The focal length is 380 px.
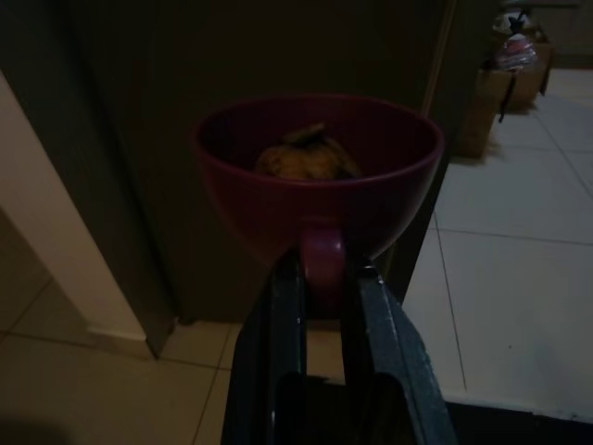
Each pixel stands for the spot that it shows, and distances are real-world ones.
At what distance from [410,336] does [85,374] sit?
3.347ft

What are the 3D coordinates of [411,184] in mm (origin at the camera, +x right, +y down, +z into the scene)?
(30, -10, 101)

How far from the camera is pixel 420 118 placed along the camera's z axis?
0.146 meters

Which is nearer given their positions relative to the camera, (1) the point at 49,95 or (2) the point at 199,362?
(1) the point at 49,95

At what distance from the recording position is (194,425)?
0.798m

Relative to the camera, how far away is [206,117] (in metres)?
0.144

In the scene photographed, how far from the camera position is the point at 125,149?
615 millimetres

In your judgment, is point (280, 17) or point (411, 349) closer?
point (411, 349)

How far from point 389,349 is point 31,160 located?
0.608m

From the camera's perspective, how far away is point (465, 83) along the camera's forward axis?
1.573 ft

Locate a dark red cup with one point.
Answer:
[317, 181]

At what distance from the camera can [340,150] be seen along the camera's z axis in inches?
5.89

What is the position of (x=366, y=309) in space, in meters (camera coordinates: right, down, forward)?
(0.014, 0.018, 0.077)

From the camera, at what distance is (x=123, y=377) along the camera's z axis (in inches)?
34.55

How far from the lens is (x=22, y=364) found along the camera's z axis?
907 mm

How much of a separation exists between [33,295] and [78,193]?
0.669 m

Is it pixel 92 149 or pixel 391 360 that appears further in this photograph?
pixel 92 149

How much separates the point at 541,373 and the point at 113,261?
94.7cm
